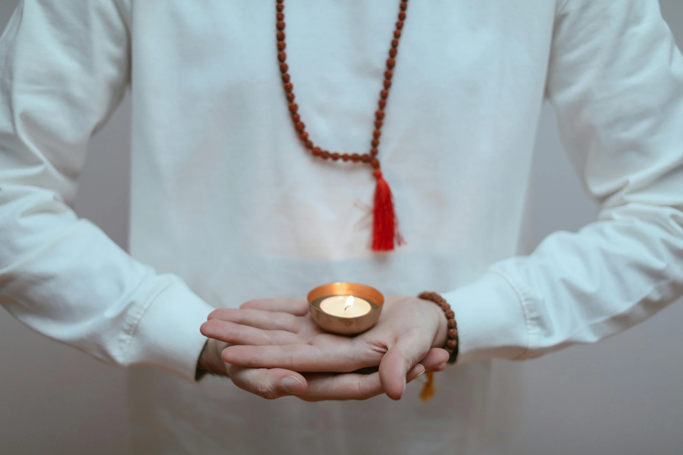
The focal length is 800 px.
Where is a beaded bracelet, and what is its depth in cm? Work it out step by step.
Pixel: (451, 324)
Edge pixels: (434, 292), (457, 358)
Size in the image = √((457 - 434)² + (358 - 292)²) = 70 px
Real size ≈ 5.4 cm
Distance = focal length · real size / size in the image = 800 · 5.4 / 70 = 61.7 cm
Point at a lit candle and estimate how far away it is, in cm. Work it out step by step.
Pixel: (346, 306)
Edge pixels: (320, 305), (371, 307)
Size in the image = √((371 - 320)² + (307 - 305)²) = 51 px
Real size ≈ 3.8 cm
Distance = focal length · real size / size in the image = 800 · 3.8 / 51 = 59.6 cm
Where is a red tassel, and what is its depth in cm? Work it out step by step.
Pixel: (384, 217)
Edge pixels: (380, 172), (386, 250)
Size in the image = √((386 - 380)² + (250 - 172)²) = 78 px
Real size ≈ 6.5 cm
Distance = focal length · real size / size in the image = 800 · 6.5 / 78 = 66.7 cm
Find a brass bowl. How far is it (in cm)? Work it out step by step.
Pixel: (346, 321)
Edge pixels: (309, 305), (381, 309)
Size in the image = √((381 - 309)² + (309 - 305)²) = 72 px
Real size ≈ 5.2 cm
Distance = focal length · real size / size in the image = 800 · 5.2 / 72 = 57.8 cm
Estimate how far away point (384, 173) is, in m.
0.668
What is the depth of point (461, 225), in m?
0.680
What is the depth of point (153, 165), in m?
0.669
